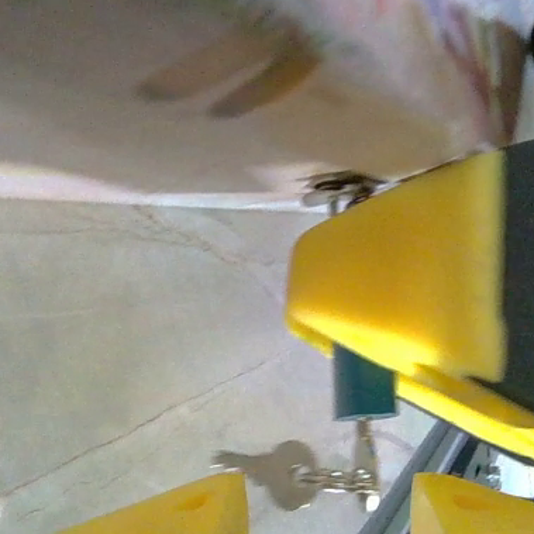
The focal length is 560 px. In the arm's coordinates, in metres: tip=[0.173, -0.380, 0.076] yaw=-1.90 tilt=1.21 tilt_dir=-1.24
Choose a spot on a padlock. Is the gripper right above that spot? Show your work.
Padlock: pixel (361, 381)
Going straight down, the gripper lands at: (81, 478)
Error right in the picture ≈ 0.007 m
Error up in the picture ≈ 0.020 m
Picture right, in the arm's axes = (cos(yaw), sin(yaw)) = (cos(-1.90), sin(-1.90)) = (-0.323, -0.946)
Picture up, in the arm's axes = (-sin(yaw), cos(yaw)) = (0.946, -0.323)
Move = error right × picture right + error up × picture up = 0.007 × (-0.323, -0.946) + 0.020 × (0.946, -0.323) = (0.017, -0.013) m
Goal = tip + move = (0.173, -0.380) + (0.017, -0.013) = (0.190, -0.393) m
Length of the move = √(0.017² + (-0.013)²) = 0.021 m
Lined up (within 0.02 m)? 0.021 ≥ 0.02, so no
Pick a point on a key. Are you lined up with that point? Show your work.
Key: pixel (275, 469)
Going straight down, the gripper lands at: (81, 478)
Error right in the picture ≈ 0.077 m
Error up in the picture ≈ -0.009 m
Picture right, in the arm's axes = (cos(yaw), sin(yaw)) = (cos(-1.90), sin(-1.90)) = (-0.323, -0.946)
Picture up, in the arm's axes = (-sin(yaw), cos(yaw)) = (0.946, -0.323)
Move = error right × picture right + error up × picture up = 0.077 × (-0.323, -0.946) + (-0.009) × (0.946, -0.323) = (-0.033, -0.070) m
Goal = tip + move = (0.173, -0.380) + (-0.033, -0.070) = (0.140, -0.450) m
Length of the move = √((-0.033)² + (-0.070)²) = 0.077 m
Lined up (within 0.02 m)? 0.077 ≥ 0.02, so no
